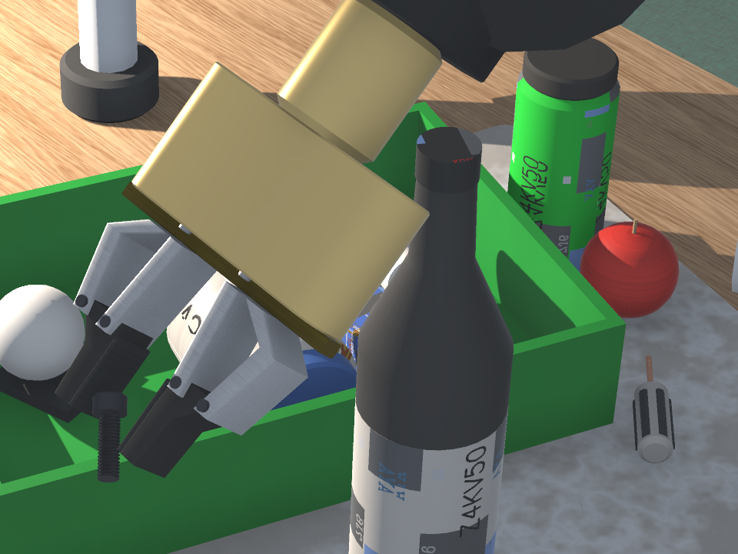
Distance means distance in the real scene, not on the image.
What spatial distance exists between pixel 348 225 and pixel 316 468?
0.504 m

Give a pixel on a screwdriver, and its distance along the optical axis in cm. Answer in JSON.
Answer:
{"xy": [653, 419], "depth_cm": 129.9}

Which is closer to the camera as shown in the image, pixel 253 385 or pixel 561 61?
pixel 253 385

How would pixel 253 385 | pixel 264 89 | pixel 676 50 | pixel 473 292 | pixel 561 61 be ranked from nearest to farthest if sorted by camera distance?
1. pixel 253 385
2. pixel 473 292
3. pixel 561 61
4. pixel 264 89
5. pixel 676 50

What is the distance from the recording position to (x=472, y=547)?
1.123 meters

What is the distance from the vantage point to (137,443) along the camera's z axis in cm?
77.2

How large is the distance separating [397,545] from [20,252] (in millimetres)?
385

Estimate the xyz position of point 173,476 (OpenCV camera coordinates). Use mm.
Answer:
(-105, 107, 1194)

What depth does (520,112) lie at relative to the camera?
1.385m

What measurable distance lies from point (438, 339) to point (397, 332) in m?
0.021

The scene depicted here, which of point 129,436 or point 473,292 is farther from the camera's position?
point 473,292

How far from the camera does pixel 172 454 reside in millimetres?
780

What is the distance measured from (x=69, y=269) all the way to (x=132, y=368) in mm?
614

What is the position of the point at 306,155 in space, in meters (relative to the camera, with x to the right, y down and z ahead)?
(-0.022, -0.042, 0.768)

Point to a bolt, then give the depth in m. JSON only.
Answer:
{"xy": [109, 431], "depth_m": 0.789}

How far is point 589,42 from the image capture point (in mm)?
1389

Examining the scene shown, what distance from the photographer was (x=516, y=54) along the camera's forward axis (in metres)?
1.675

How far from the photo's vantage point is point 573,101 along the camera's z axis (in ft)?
4.469

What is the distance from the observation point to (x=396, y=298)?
105.4cm
